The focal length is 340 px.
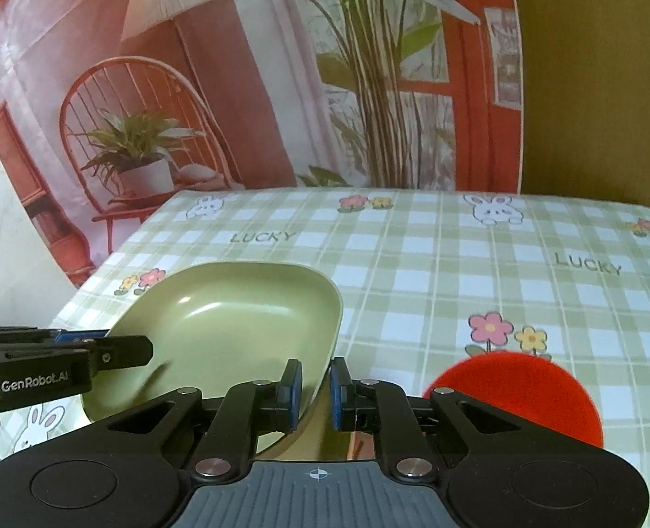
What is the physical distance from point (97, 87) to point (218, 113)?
279mm

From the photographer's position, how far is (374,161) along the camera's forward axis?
1.818 feet

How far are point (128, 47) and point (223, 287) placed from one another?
544mm

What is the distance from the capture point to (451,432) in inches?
2.65

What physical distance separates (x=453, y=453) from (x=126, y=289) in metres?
0.475

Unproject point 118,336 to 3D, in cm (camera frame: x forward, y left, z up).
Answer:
(16.8, 11.8, -4.0)

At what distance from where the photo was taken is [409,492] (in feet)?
0.156

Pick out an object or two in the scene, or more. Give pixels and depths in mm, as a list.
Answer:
- red round mat (523, 393): 187 mm

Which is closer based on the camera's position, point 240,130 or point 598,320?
point 598,320

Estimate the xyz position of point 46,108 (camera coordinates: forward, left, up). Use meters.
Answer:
(0.527, 0.629, 0.372)

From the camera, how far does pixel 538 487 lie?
4.2 centimetres

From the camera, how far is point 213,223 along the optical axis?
1.705ft

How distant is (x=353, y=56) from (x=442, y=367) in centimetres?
42.7

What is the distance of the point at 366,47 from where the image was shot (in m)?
0.416

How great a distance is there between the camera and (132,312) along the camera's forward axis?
189 mm

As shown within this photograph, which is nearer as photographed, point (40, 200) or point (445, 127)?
point (445, 127)

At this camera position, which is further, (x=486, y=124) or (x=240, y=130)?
(x=240, y=130)

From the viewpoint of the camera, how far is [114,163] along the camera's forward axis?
64.1 cm
